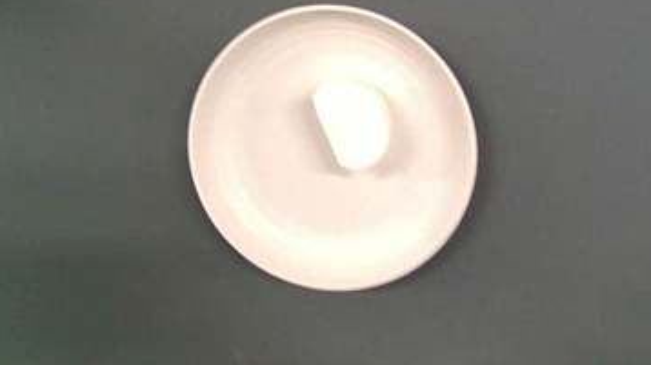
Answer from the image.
The plate at <335, 226> is roughly 7.9 in across.
The picture puts the plate at <335, 226> at a depth of 19.9 in.
